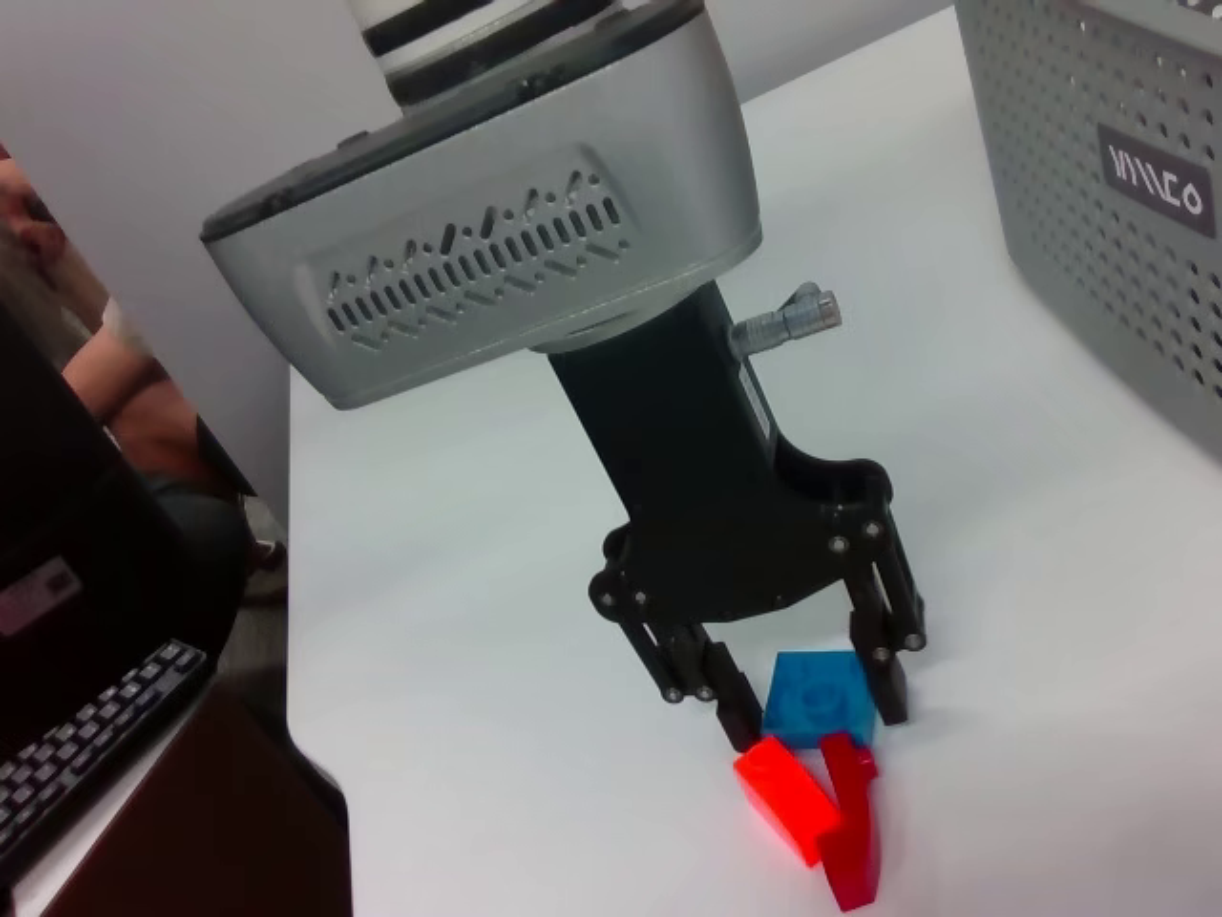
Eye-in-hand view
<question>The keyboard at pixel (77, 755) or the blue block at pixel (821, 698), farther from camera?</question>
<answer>keyboard</answer>
